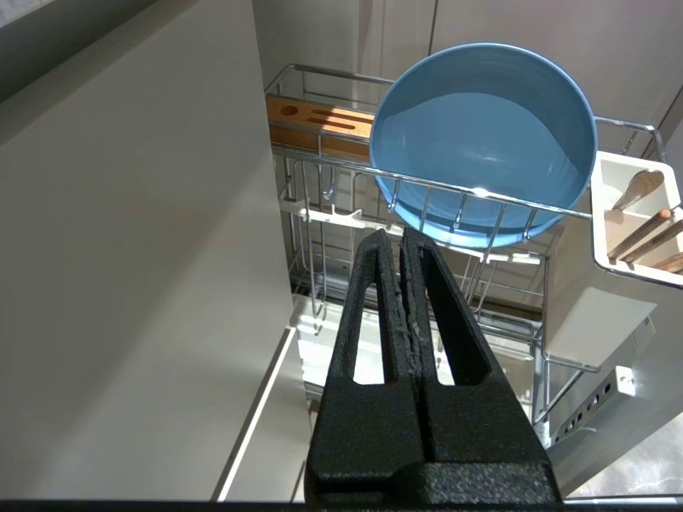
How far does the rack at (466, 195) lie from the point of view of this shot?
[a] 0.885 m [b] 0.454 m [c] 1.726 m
b
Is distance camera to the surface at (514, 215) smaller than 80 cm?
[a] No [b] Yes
b
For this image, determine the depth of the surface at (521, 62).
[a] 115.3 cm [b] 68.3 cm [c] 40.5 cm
c
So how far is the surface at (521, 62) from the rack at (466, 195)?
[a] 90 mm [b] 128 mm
b
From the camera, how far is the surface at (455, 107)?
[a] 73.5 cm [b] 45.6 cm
b
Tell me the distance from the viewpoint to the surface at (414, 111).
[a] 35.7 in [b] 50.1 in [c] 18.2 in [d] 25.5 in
c
